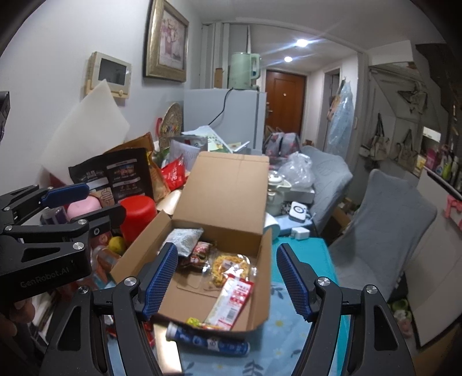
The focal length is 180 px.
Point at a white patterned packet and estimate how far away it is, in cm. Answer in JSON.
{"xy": [185, 237], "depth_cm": 38.7}
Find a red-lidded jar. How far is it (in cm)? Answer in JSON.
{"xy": [137, 215], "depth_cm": 35.4}
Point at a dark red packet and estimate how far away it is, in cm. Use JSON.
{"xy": [196, 256], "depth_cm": 39.5}
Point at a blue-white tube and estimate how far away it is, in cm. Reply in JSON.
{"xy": [208, 341], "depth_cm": 22.0}
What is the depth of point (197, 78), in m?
1.325
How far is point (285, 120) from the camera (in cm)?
349.2
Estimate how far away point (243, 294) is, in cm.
32.5
